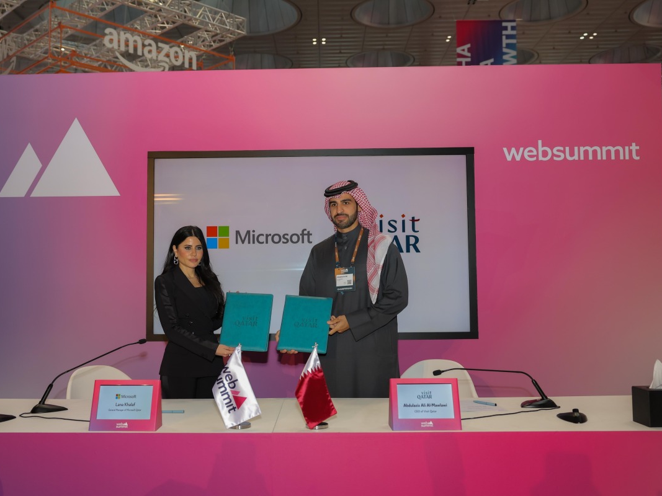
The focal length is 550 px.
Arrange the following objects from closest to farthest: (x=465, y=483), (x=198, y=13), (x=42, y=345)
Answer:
(x=465, y=483) → (x=42, y=345) → (x=198, y=13)

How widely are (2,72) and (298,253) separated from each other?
377 centimetres

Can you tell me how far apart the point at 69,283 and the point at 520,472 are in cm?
346

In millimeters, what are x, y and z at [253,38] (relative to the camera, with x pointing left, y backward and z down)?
(1220, -8673, -3299)

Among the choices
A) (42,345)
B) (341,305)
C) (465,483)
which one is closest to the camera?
(465,483)

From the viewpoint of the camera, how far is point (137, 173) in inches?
162

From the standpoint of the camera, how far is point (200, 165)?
412cm

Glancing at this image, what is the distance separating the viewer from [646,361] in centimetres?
413

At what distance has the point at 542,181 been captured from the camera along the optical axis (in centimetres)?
415

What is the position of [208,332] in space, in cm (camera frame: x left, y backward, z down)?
(72, -326, 50)

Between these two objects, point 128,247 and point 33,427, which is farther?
point 128,247

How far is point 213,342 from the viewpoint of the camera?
3.14m

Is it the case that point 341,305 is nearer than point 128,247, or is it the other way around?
point 341,305

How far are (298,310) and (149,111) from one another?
2166 millimetres

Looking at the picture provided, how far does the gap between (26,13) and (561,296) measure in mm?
8075

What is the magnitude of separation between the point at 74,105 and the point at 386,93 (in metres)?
2.36

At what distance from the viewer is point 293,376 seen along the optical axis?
413cm

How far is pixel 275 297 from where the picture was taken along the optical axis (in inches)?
162

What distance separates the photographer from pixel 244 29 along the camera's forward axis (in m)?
6.91

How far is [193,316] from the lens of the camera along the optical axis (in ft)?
10.6

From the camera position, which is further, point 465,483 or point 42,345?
point 42,345

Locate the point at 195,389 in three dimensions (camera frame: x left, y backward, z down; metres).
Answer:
(0.80, -3.26, 0.84)

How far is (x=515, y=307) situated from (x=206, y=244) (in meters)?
2.28
